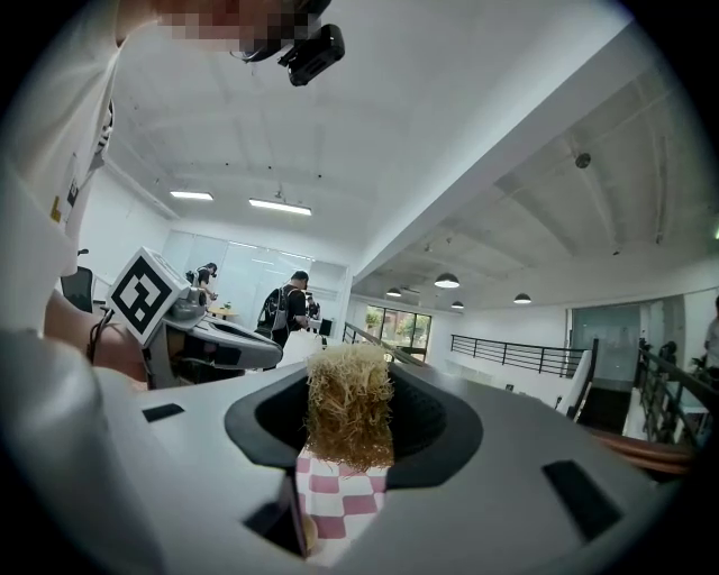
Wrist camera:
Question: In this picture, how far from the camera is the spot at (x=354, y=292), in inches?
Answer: About 232.9 in from the camera.

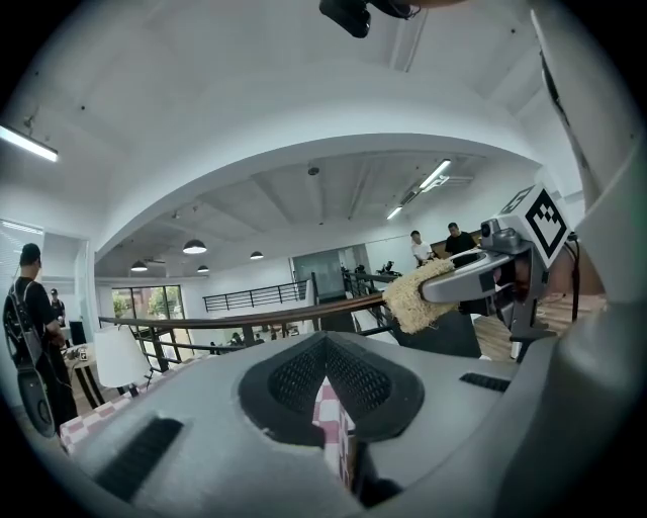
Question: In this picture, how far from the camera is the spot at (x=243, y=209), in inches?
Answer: About 163.8 in from the camera.

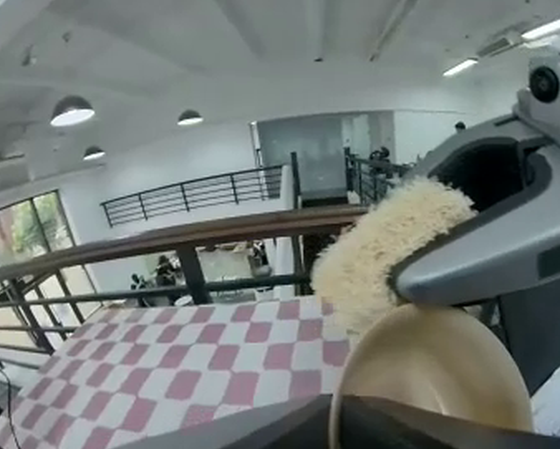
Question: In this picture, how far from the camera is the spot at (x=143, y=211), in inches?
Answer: About 259.8 in from the camera.

